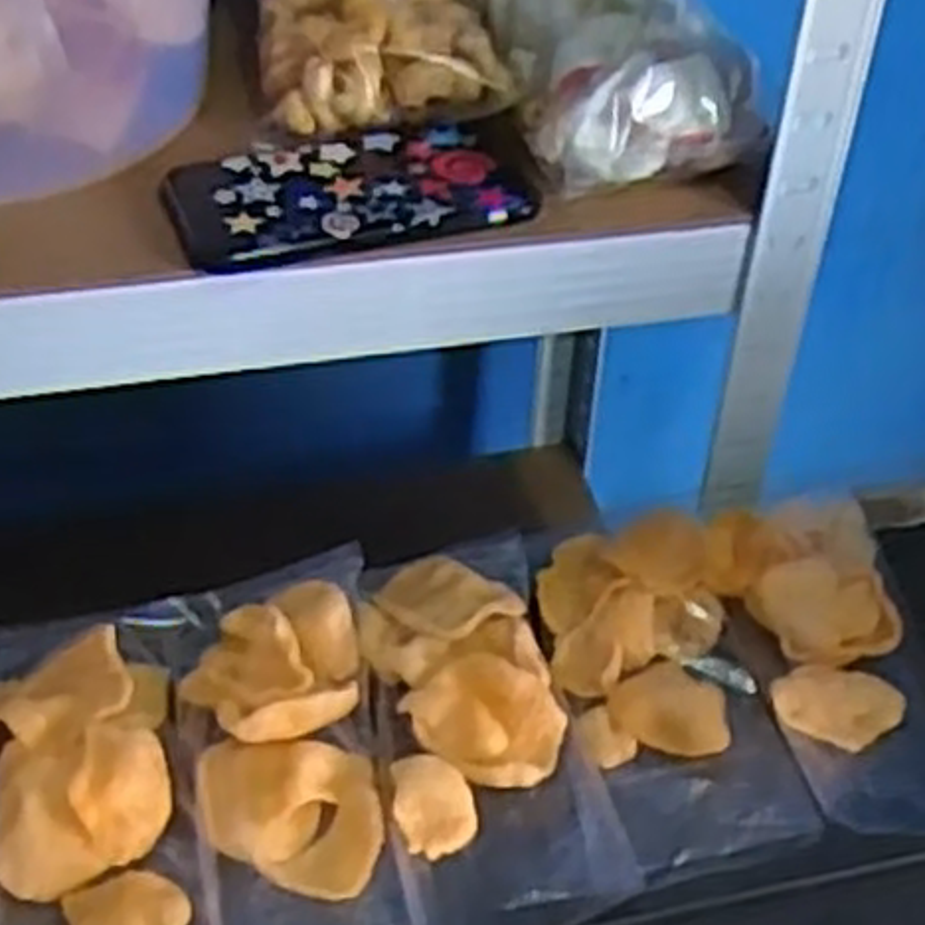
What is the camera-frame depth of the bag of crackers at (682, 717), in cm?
61.8
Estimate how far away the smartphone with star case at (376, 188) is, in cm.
59.9
